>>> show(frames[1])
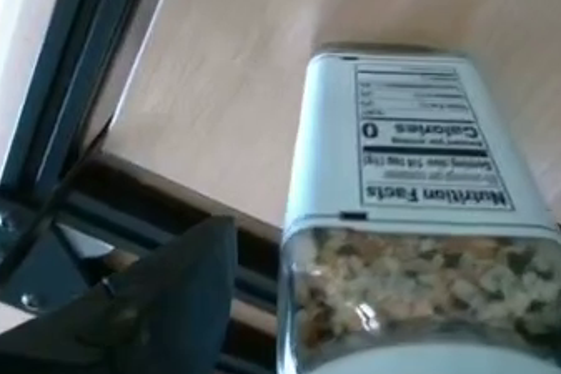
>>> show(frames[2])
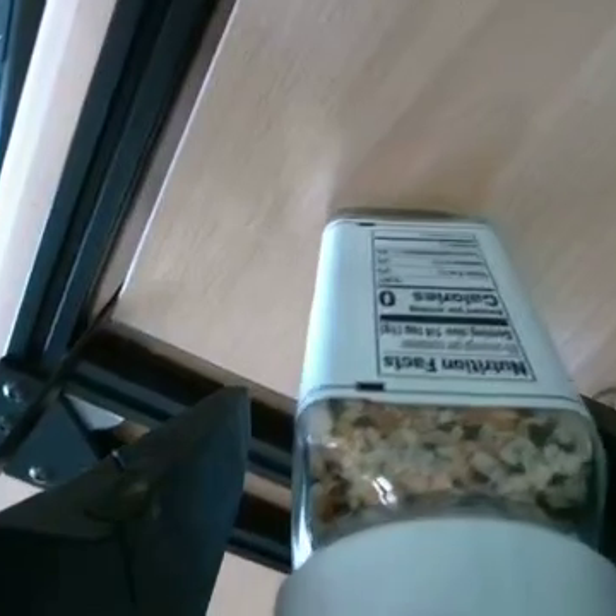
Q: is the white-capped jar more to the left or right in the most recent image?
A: right
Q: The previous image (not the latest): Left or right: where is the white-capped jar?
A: right
